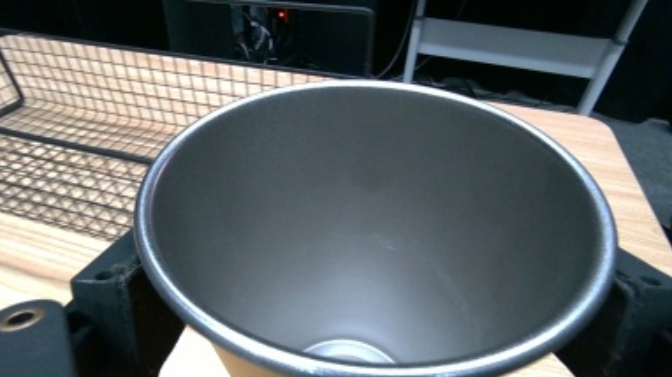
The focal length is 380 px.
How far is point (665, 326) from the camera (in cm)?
6.5
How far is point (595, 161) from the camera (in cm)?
33.2
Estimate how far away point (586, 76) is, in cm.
147.6
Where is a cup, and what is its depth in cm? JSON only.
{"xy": [370, 229], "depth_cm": 12.2}
